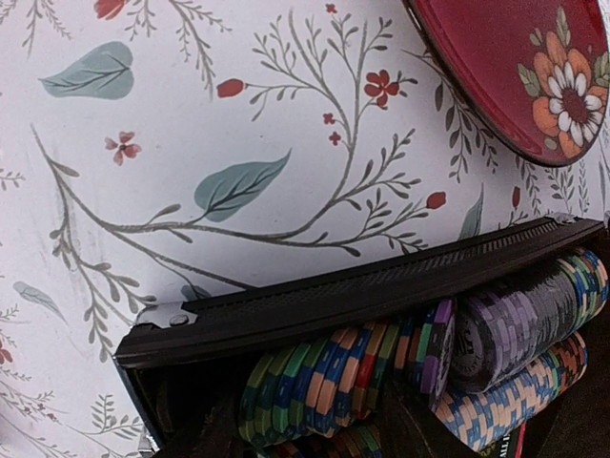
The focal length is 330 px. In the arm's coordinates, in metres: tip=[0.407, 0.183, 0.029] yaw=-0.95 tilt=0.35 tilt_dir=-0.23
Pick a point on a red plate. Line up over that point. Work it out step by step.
Red plate: pixel (526, 61)
Spot straight below the gripper: (310, 393)
Offset right in the image ≈ 0.109 m
Offset up in the image ≈ 0.118 m
Image right, in the arm's axes = (cos(yaw), sin(yaw)) = (cos(-0.95), sin(-0.95)) = (0.582, -0.813)
Image up, in the arm's axes = (-sin(yaw), cos(yaw)) = (0.813, 0.582)
Move = offset right × image right + offset up × image up = 0.109 × (0.582, -0.813) + 0.118 × (0.813, 0.582) = (0.159, -0.020) m
Target = tip + move = (0.407, 0.183) + (0.159, -0.020) = (0.566, 0.163) m
Distance to move = √(0.159² + (-0.020)²) = 0.160 m
Lined up to begin with (within 0.02 m)? 0.160 ≥ 0.02, so no
